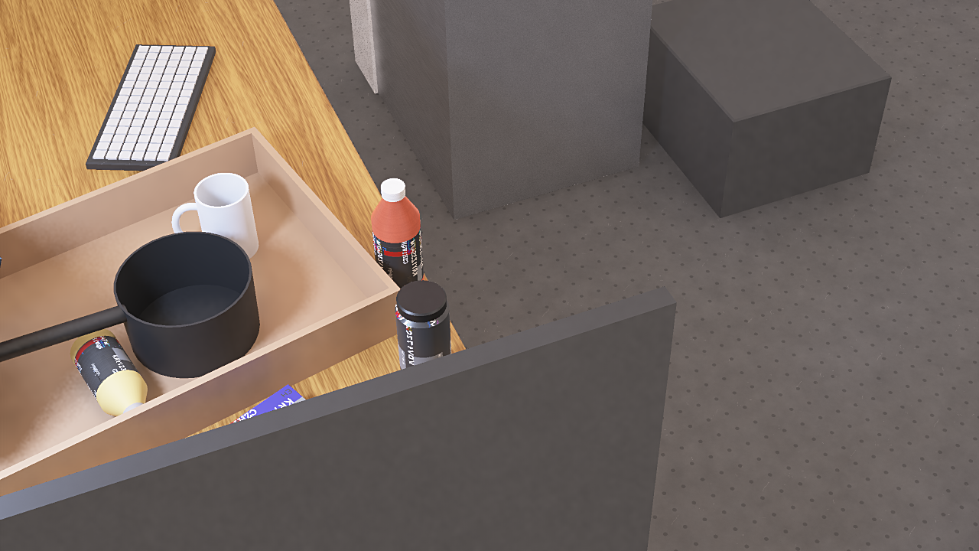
In terms of distance from the camera, does the keyboard at pixel (151,107) exceed the bottle at pixel (398,235)? yes
In terms of distance from the camera, does the spot at (455,323) exceed the spot at (32,451)? yes
In terms of distance from the camera, does the spot at (529,70) exceed the mug at pixel (223,210)? yes
In terms of distance from the camera, does the spot at (854,286) exceed the spot at (170,491)? yes
In terms of distance from the camera, does the spot at (718,506) exceed the spot at (60,314)? yes
Measure the straight-line distance from the bottle at pixel (398,235) to the spot at (60,314). Answer in a sentence. The bottle at pixel (398,235) and the spot at (60,314) sit about 46 cm from each other.
